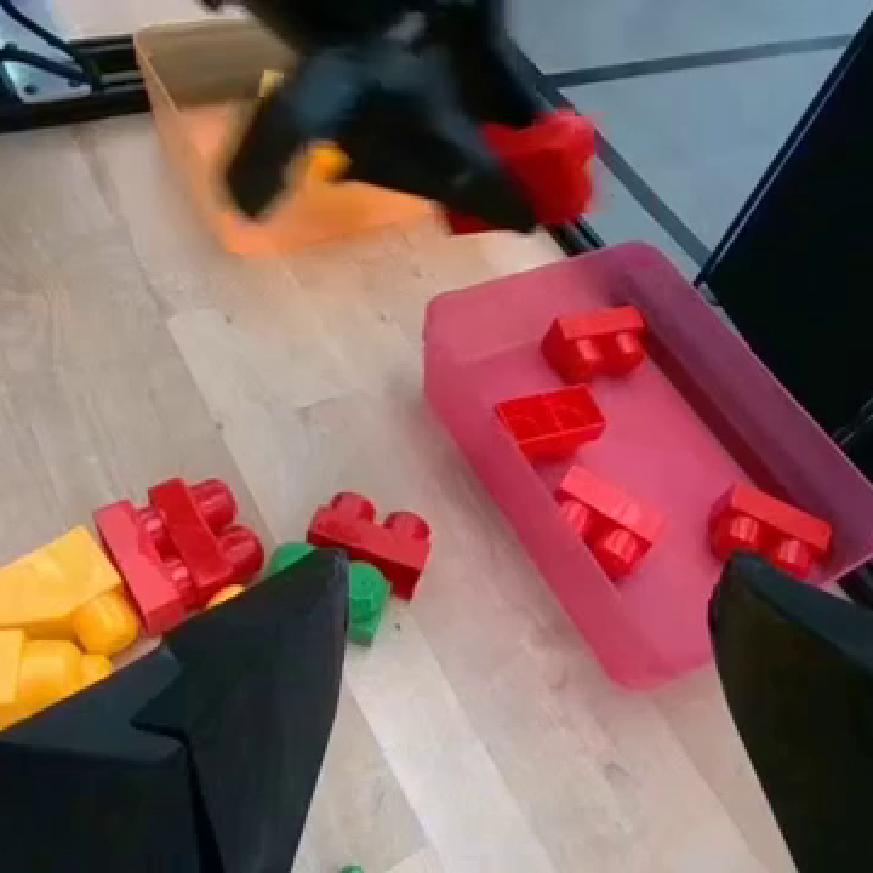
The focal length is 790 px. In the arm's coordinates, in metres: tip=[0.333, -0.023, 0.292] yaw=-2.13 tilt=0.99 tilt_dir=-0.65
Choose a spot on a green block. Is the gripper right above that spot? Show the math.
Green block: pixel (369, 585)
Spot straight below the gripper: (399, 868)
Offset right in the image: about -0.023 m
Offset up in the image: about 0.119 m
Image right, in the arm's axes = (cos(yaw), sin(yaw)) = (cos(-2.13), sin(-2.13)) = (-0.531, -0.848)
Image up, in the arm's axes = (-sin(yaw), cos(yaw)) = (0.848, -0.531)
Move = offset right * image right + offset up * image up = -0.023 * (-0.531, -0.848) + 0.119 * (0.848, -0.531) = (0.113, -0.044) m
New position = tip + move = (0.333, -0.023) + (0.113, -0.044) = (0.446, -0.067) m
Distance to move = sqrt(0.113^2 + (-0.044)^2) = 0.121 m
Lined up (within 0.02 m)? 0.121 >= 0.02, so no
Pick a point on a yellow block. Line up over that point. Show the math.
Yellow block: pixel (52, 595)
Spot straight below the gripper: (399, 868)
Offset right in the image: about -0.170 m
Offset up in the image: about 0.105 m
Image right, in the arm's axes = (cos(yaw), sin(yaw)) = (cos(-2.13), sin(-2.13)) = (-0.531, -0.848)
Image up, in the arm's axes = (-sin(yaw), cos(yaw)) = (0.848, -0.531)
Move = offset right * image right + offset up * image up = -0.170 * (-0.531, -0.848) + 0.105 * (0.848, -0.531) = (0.179, 0.088) m
New position = tip + move = (0.333, -0.023) + (0.179, 0.088) = (0.512, 0.065) m
Distance to move = sqrt(0.179^2 + 0.088^2) = 0.199 m
Lined up before moving (within 0.02 m)? 0.199 >= 0.02, so no
